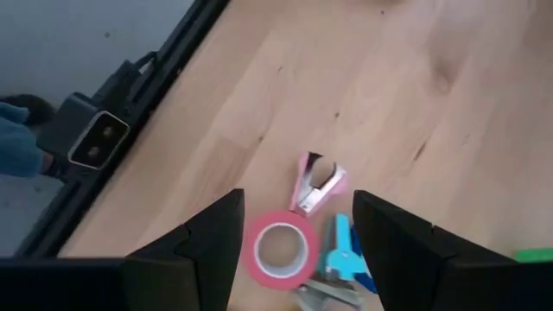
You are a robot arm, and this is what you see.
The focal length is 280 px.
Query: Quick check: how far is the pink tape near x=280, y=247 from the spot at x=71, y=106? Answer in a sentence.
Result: Measured point to point, the pink tape near x=280, y=247 and the spot at x=71, y=106 are 19cm apart.
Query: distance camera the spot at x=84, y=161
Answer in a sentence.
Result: The scene depth at the spot at x=84, y=161 is 20cm.
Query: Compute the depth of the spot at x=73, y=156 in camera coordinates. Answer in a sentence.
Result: The photo places the spot at x=73, y=156 at a depth of 19cm.
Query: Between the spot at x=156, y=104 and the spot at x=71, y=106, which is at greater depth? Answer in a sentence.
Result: Of the spot at x=156, y=104 and the spot at x=71, y=106, the more remote from the camera is the spot at x=156, y=104.
